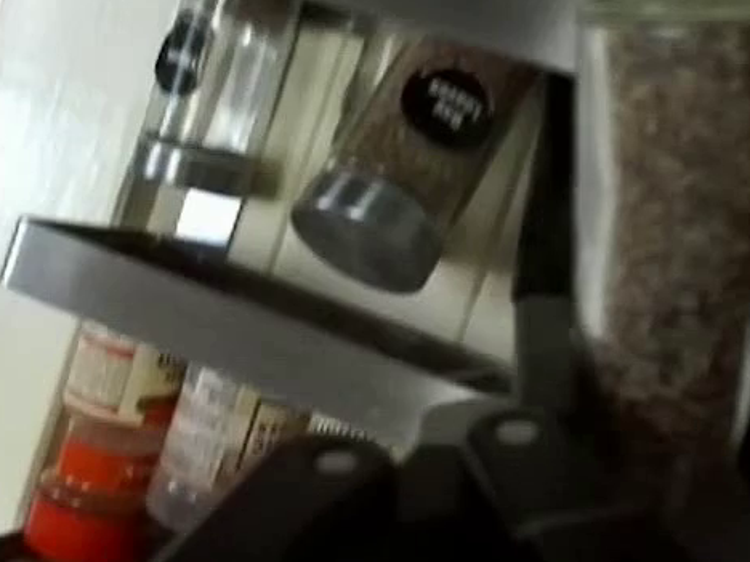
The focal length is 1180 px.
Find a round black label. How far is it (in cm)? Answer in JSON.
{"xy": [446, 104], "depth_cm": 34.1}
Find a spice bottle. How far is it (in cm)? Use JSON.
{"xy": [388, 192], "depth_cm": 32.7}
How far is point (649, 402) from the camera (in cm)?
13.8
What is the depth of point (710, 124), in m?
0.128
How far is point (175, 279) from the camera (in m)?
0.373
